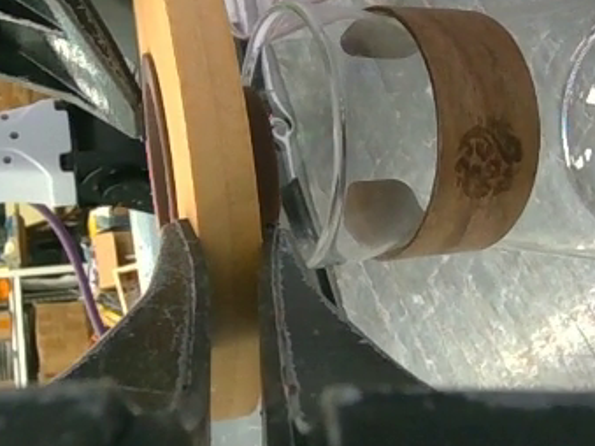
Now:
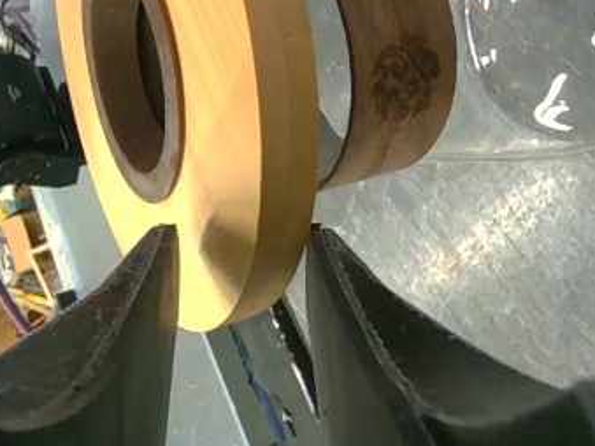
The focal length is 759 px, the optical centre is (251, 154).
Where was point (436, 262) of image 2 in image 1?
[508, 346]
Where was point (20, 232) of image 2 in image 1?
[109, 249]
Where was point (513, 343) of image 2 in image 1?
hidden
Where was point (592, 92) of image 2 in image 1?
out of view
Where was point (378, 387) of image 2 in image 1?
on the gripper
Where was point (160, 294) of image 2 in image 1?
on the gripper
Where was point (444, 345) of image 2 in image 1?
on the gripper
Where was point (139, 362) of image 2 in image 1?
on the gripper
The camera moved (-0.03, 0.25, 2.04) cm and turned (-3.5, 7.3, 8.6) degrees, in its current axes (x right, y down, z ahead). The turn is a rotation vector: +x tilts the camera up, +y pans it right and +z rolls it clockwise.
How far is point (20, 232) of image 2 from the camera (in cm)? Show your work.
In image 1: (109, 249)
Lens distortion: small
Corrected for the turn = (109, 249) rotated by (3.5, -7.3, -8.6) degrees = (21, 233)
Disparity in x = 21 - 20 = 1 px, too small to triangulate
Depth ≈ 339.3 cm
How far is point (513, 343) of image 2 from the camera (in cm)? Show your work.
In image 1: hidden, so can't triangulate
Depth ≈ 28.9 cm
